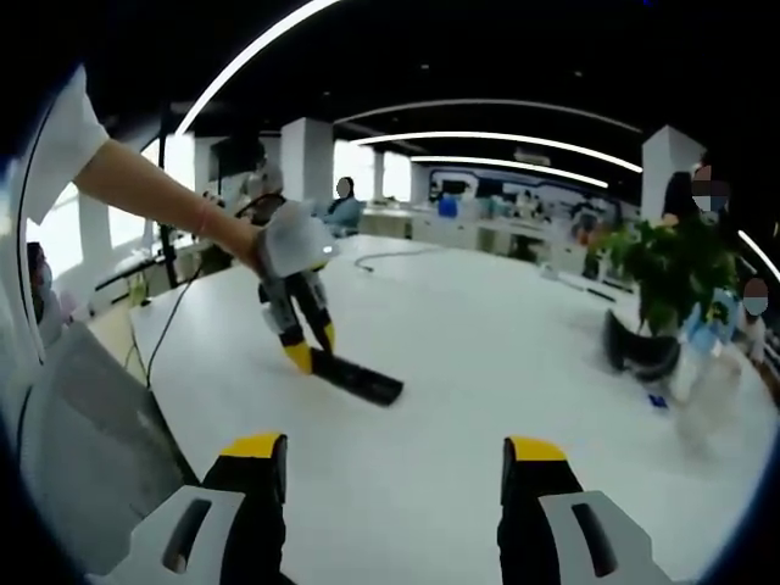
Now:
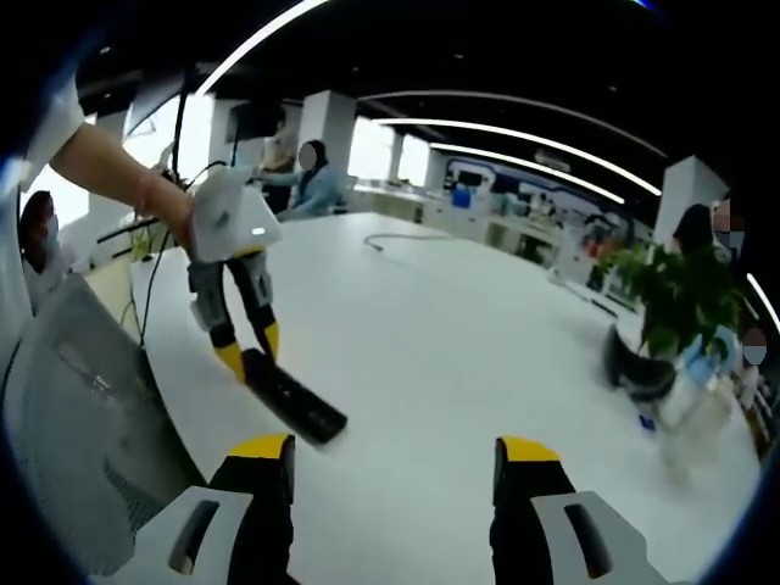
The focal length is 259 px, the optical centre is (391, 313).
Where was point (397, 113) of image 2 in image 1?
[374, 132]
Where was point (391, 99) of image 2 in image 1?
[366, 118]
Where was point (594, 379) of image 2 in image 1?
[597, 366]
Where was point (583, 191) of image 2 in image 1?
[566, 182]
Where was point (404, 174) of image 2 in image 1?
[388, 192]
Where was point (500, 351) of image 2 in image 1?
[499, 353]
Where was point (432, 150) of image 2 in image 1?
[413, 164]
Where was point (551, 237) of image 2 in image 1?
[541, 232]
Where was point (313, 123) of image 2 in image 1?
[293, 152]
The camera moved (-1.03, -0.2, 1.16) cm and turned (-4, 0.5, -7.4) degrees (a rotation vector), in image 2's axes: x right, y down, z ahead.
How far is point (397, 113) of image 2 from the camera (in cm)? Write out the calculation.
Same point in image 1: (374, 132)
Lens distortion: too large to triangulate
Depth ≈ 362.1 cm
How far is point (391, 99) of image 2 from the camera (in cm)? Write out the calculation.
Same point in image 1: (366, 118)
Lens distortion: too large to triangulate
Depth ≈ 302.7 cm
